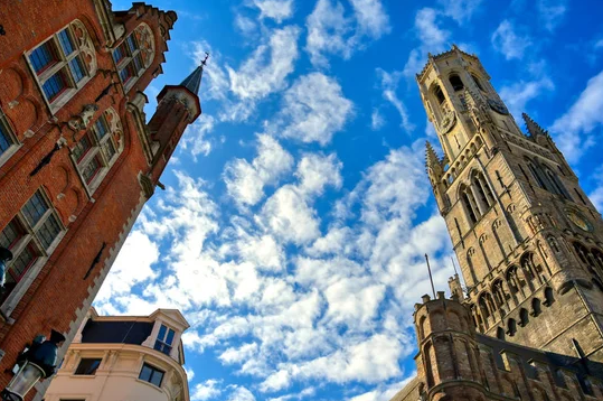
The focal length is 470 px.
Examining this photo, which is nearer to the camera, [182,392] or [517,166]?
[182,392]

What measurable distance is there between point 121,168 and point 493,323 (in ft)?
97.2

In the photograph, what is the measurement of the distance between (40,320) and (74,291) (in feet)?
6.34

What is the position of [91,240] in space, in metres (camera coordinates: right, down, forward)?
(-7.76, 1.47, 17.50)

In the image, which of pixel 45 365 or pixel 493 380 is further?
pixel 493 380

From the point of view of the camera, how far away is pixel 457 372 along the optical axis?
18790 mm

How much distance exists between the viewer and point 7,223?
13208 millimetres

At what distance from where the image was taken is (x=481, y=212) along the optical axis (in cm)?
4440

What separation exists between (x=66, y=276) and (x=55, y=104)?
563 centimetres

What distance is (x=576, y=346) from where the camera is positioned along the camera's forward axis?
2793cm

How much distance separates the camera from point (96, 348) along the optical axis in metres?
22.6

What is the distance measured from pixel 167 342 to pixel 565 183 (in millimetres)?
40133

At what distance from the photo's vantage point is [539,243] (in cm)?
3416

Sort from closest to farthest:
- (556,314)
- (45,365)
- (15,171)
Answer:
(45,365) → (15,171) → (556,314)

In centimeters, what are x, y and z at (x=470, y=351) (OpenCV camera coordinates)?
(735, 654, 2011)

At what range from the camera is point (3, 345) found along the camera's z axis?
12753 millimetres

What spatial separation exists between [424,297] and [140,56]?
715 inches

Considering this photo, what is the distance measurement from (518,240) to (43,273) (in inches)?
1359

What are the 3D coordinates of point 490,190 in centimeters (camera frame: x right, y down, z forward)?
(1814, -91, 4436)

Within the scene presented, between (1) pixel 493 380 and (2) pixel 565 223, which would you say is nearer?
(1) pixel 493 380

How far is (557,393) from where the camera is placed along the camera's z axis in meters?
20.8

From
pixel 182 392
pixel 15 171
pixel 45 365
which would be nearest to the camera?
pixel 45 365

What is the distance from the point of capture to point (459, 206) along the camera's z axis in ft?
160
